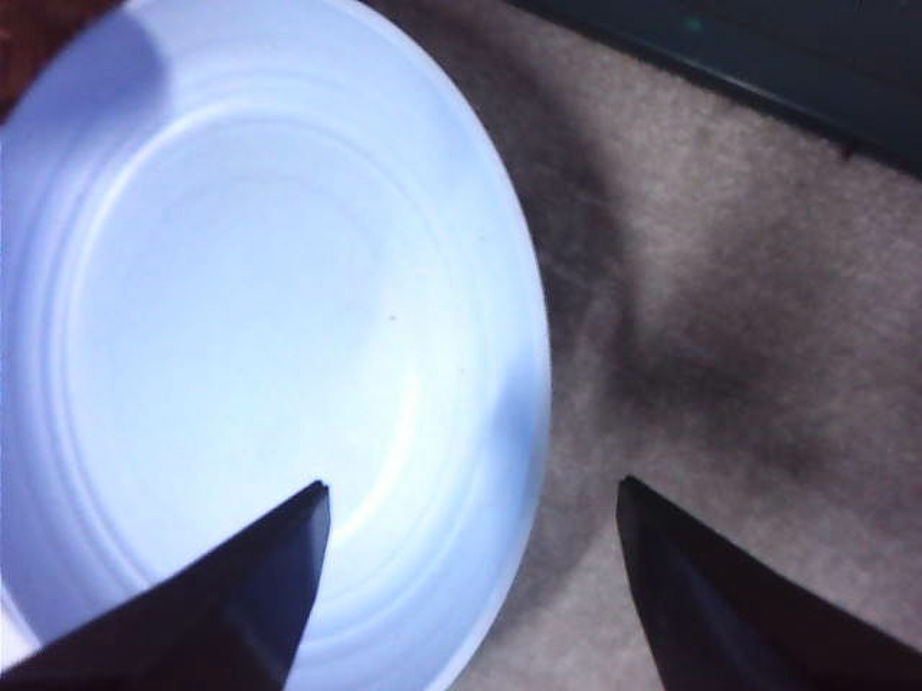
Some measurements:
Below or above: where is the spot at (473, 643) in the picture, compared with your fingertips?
The spot at (473, 643) appears below the fingertips in the picture.
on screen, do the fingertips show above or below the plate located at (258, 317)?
The fingertips appear below the plate located at (258, 317) in the shot.
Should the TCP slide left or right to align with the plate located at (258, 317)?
My answer: left.
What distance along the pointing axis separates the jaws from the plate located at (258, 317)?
The plate located at (258, 317) is 70 mm ahead.
